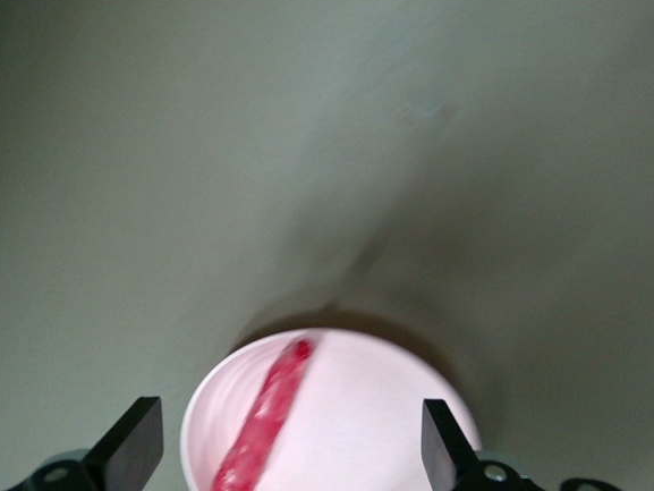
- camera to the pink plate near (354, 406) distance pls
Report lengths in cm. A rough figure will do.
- Depth: 29 cm.
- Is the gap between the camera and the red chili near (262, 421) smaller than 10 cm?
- no
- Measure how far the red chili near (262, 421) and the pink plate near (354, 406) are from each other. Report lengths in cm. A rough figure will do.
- I'd say 6 cm.
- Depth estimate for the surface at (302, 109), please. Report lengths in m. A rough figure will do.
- Around 0.26 m.
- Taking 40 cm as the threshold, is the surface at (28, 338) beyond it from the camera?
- no
